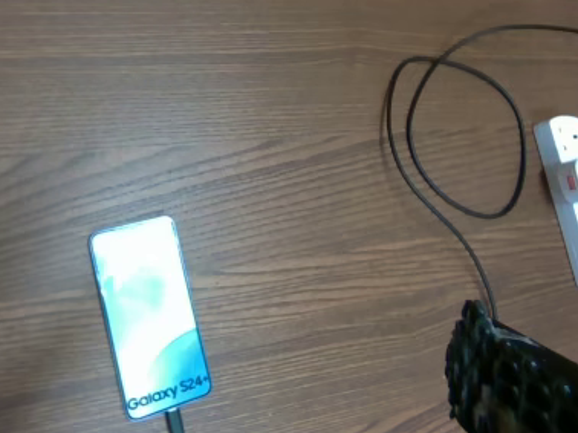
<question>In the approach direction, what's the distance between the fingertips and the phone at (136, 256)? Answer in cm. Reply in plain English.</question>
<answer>The phone at (136, 256) lies ahead of the gripper tips, along the gripper axis, by 28.2 centimetres.</answer>
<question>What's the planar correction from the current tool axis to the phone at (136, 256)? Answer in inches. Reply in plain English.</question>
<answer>The sideways and vertical offset from the gripper's axis to the phone at (136, 256) is 2.9 inches to the left and 7.6 inches down.</answer>
